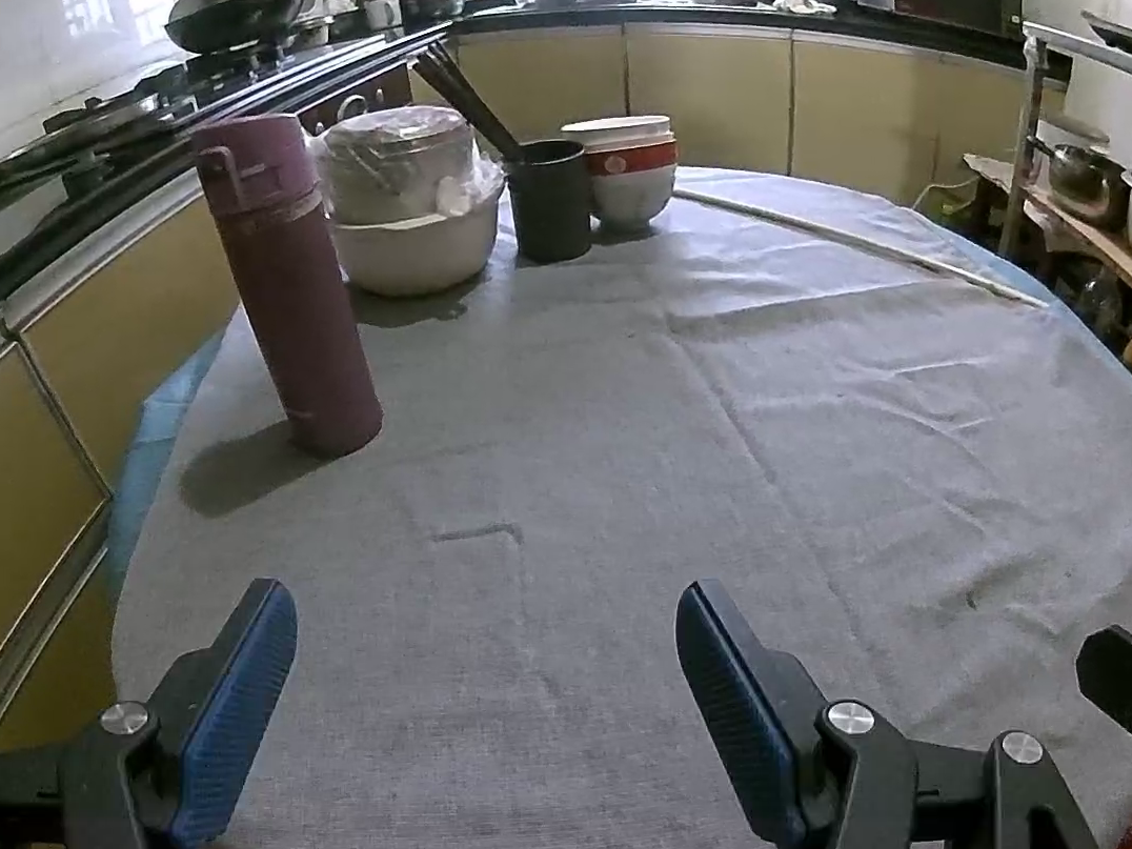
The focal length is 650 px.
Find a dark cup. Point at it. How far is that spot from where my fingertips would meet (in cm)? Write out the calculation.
Where the fingertips would meet: pixel (480, 589), depth ≈ 13.1 cm
Dark cup: pixel (549, 181), depth ≈ 56.2 cm
Forward = object depth − fingertip depth = 56.2 − 13.1 = 43.1 cm
Right of the fingertips ≈ 6.2 cm
Down from the fingertips ≈ -25.4 cm
Distance = √(forward² + right² + down²) = √(43.1² + 6.2² + (-25.4)²) = 50.4 cm
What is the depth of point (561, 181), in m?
0.563
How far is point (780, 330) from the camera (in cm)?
46.8
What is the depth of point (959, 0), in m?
1.107
